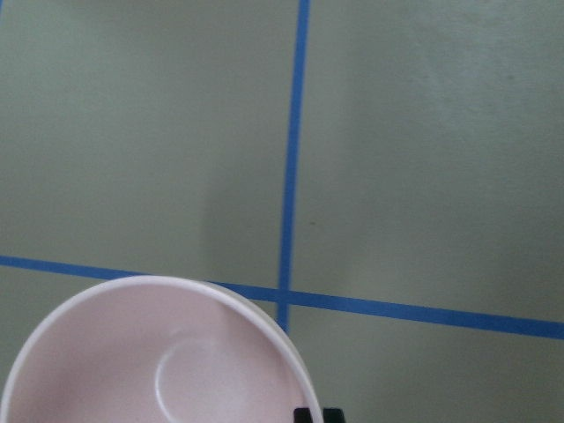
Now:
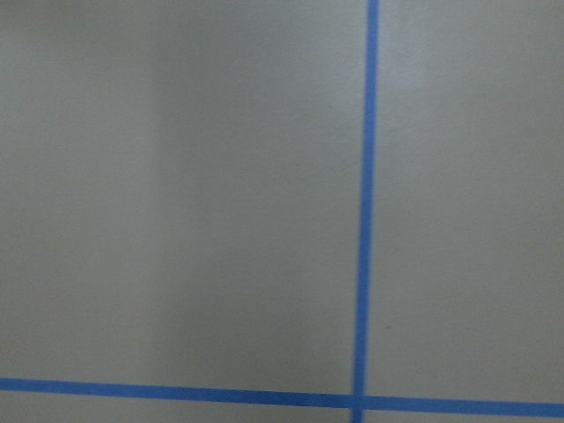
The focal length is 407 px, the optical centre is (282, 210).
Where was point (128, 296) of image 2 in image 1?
[50, 167]
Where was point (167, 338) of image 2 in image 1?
[71, 204]
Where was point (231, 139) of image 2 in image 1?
[144, 34]
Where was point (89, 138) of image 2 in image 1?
[44, 39]
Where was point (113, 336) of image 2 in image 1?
[35, 199]
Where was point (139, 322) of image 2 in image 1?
[54, 189]
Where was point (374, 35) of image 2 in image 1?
out of view
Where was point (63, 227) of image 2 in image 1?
[16, 111]
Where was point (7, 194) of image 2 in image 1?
out of view
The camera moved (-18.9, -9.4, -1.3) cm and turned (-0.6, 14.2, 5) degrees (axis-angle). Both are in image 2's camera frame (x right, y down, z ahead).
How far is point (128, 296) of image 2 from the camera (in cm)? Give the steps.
Same point in image 1: (50, 167)
Lens distortion: small
With the camera's turn undone = (50, 167) rotated by (0.6, -14.2, -5) degrees = (-114, 183)
Disparity in x = -114 - 128 = -242 px
Pixels from centre = -114 - 282 = -396 px
Depth = (focal length * move right - pixels from centre * move ahead) / disparity = (407 * (-18.9) - (-396) * (-1.3)) / (-242) = (-7692.3 - 514.8) / (-242) = -8207.1 / (-242) = 33.9 cm
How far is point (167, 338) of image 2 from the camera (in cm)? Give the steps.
Same point in image 1: (71, 204)
Lens distortion: small
With the camera's turn undone = (71, 204) rotated by (0.6, -14.2, -5) degrees = (-79, 225)
Disparity in x = -79 - 167 = -246 px
Pixels from centre = -79 - 282 = -361 px
Depth = (focal length * move right - pixels from centre * move ahead) / disparity = (407 * (-18.9) - (-361) * (-1.3)) / (-246) = (-7692.3 - 469.3) / (-246) = -8161.6 / (-246) = 33.2 cm
